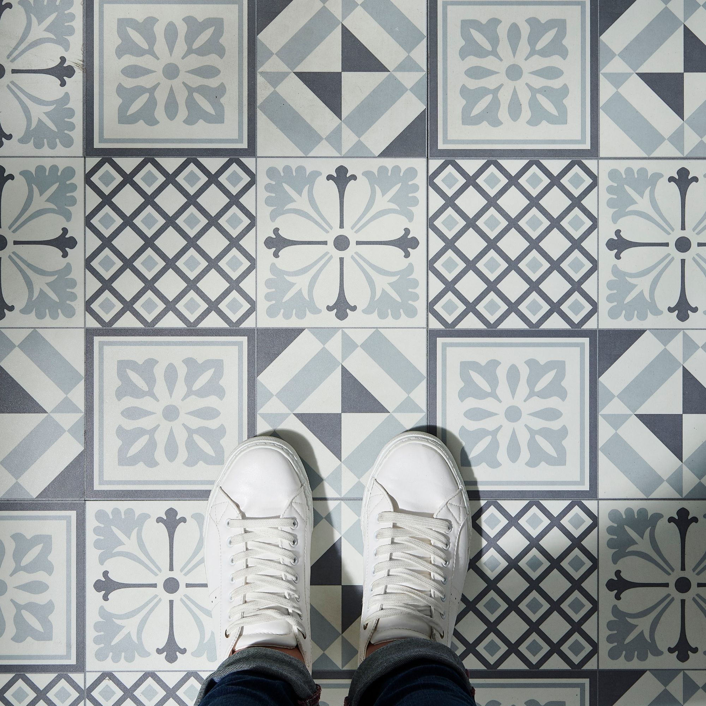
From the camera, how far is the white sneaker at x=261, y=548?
About 80.4 cm.
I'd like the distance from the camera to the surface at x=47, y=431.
Around 82.1 cm.
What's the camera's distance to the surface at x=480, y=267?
Roughly 81.6 cm from the viewpoint.
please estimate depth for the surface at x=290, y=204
About 81.5 cm from the camera.
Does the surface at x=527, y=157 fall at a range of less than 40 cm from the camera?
Nope
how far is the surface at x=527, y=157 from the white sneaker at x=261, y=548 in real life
Close to 49.9 cm.
